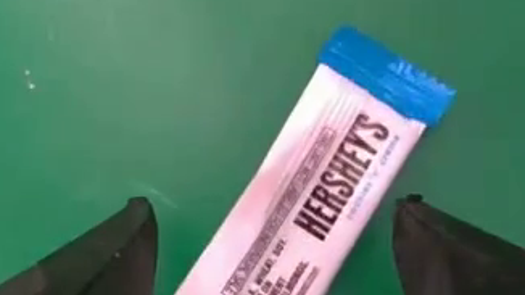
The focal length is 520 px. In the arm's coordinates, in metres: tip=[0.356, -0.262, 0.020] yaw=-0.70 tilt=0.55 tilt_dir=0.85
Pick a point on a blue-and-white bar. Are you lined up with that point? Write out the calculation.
Blue-and-white bar: at (298, 221)
Going straight down, the gripper lands at: (274, 221)
Gap right in the picture ≈ 0.006 m
Gap up in the picture ≈ 0.000 m
Picture right, in the arm's axes = (cos(yaw), sin(yaw)) = (cos(-0.70), sin(-0.70)) = (0.765, -0.644)
Picture up, in the arm's axes = (-sin(yaw), cos(yaw)) = (0.644, 0.765)
Move = gap right × picture right + gap up × picture up = 0.006 × (0.765, -0.644) + 0.000 × (0.644, 0.765) = (0.005, -0.004) m
Goal = tip + move = (0.356, -0.262) + (0.005, -0.004) = (0.361, -0.266) m
Length of the move = √(0.005² + (-0.004)²) = 0.006 m
Lined up (within 0.02 m)? 0.006 < 0.02, so yes
